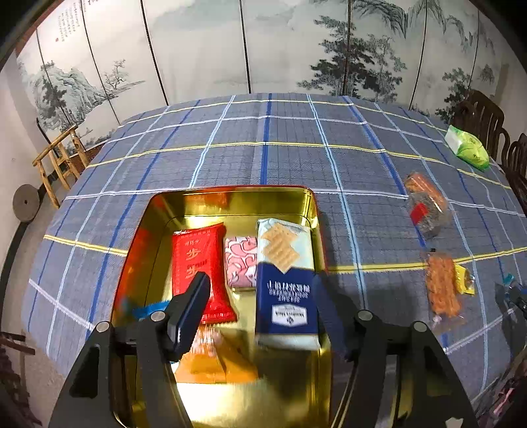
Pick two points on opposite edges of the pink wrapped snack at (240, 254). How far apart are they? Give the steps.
Actual size ≈ 4.9 cm
Opposite edges: (240, 236), (241, 288)
Size in the image = sqrt((241 - 240)^2 + (288 - 236)^2) = 52 px
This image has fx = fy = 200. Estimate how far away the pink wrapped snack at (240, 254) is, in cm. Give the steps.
Depth = focal length * actual size / size in the image = 200 * 4.9 / 52 = 18.8 cm
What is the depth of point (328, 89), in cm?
85.2
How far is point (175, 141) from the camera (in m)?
0.364
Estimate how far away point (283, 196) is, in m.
0.204
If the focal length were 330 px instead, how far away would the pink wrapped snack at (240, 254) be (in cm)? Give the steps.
Depth = focal length * actual size / size in the image = 330 * 4.9 / 52 = 31.1 cm
